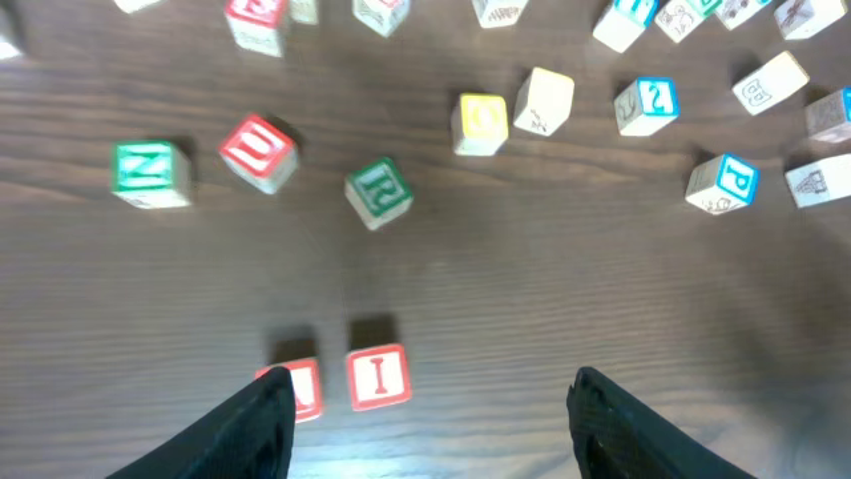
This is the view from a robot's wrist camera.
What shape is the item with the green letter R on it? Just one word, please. Cube
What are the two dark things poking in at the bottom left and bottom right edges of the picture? The gripper's black fingers
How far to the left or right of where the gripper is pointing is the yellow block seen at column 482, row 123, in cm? Estimate: 3.5 cm to the right.
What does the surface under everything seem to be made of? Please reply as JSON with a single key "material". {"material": "wood"}
